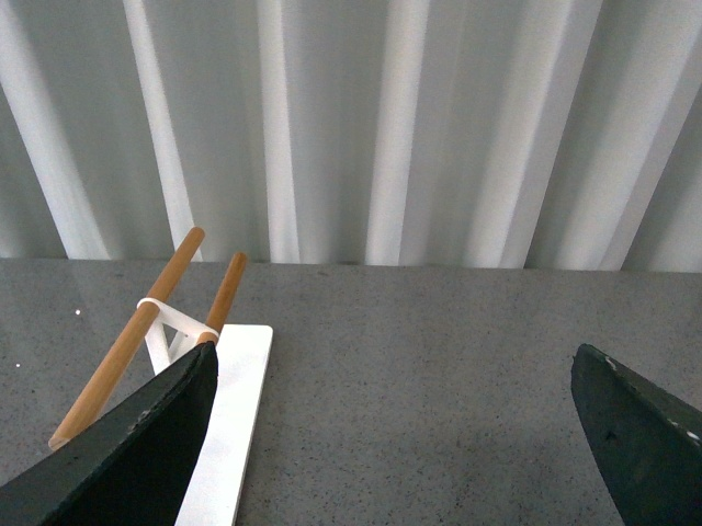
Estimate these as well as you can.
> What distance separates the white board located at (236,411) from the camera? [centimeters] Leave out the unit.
41.1
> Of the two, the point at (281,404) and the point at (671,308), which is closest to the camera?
point at (281,404)
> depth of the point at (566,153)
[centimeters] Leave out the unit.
61.5
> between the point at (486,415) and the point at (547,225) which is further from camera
point at (547,225)
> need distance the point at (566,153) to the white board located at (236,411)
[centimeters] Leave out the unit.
54.7
